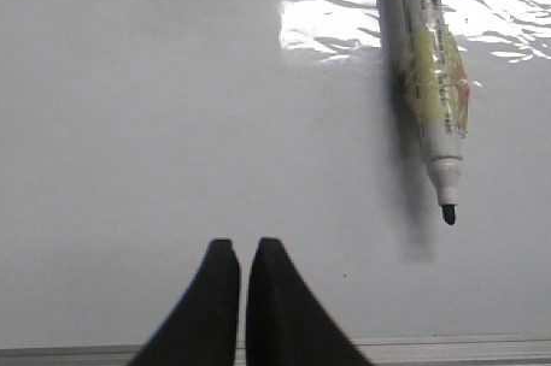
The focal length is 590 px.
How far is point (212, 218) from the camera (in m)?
0.252
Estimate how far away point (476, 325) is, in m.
0.240
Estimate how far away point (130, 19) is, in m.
0.284
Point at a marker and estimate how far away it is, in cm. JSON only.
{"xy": [434, 77], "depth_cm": 24.5}
